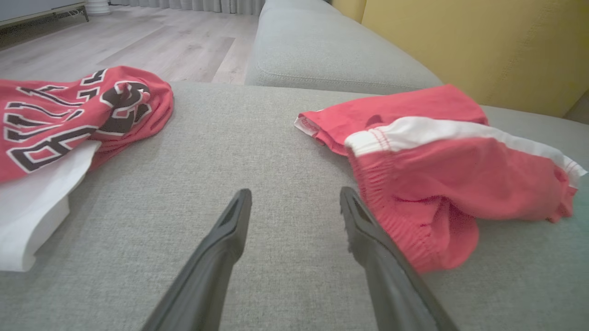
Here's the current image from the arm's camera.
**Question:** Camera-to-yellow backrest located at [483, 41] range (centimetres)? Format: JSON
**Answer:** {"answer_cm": 55.3}

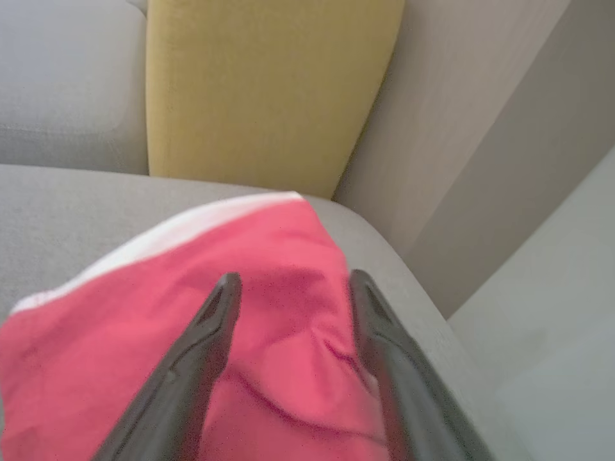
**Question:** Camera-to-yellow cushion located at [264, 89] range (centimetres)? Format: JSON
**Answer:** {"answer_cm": 40.3}

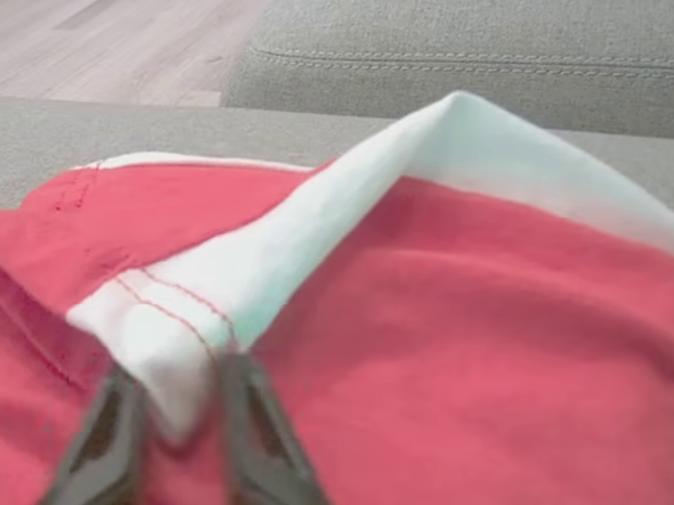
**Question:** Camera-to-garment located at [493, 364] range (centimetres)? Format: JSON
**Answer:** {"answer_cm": 11.2}

